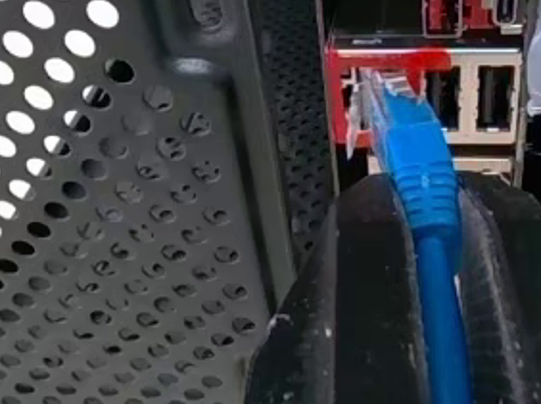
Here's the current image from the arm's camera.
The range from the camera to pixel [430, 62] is 12.4cm.
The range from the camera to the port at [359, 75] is 12.8cm.
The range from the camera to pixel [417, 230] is 8.8cm.
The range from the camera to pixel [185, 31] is 12.2cm.
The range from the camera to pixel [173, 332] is 17.7cm.
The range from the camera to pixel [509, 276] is 6.9cm.
